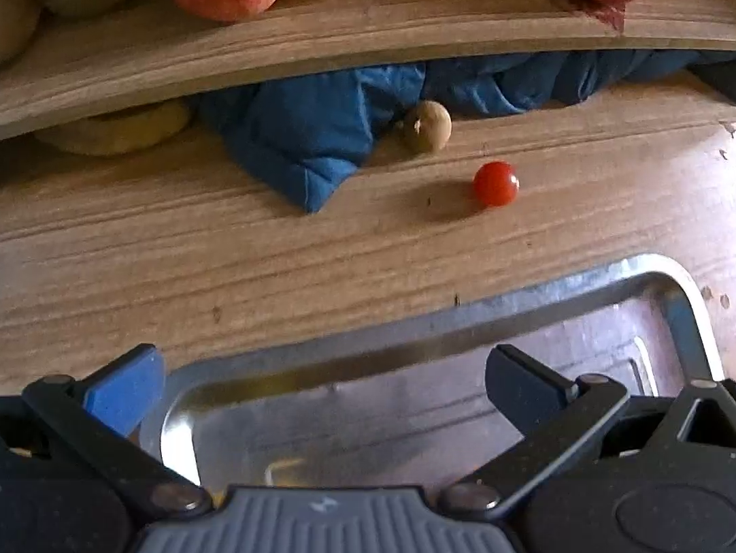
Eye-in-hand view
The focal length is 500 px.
the dark blue cloth seen at (321,135) camera depth: 9.8 in.
the small brown fruit seen at (426,127) width across: 1.2 in.
Euclidean distance the metal tray seen at (688,300) to the cherry tomato seen at (496,184): 5.3 in.
the dark blue cloth seen at (321,135) → the pale round fruit seen at (117,133) length: 4.5 in.
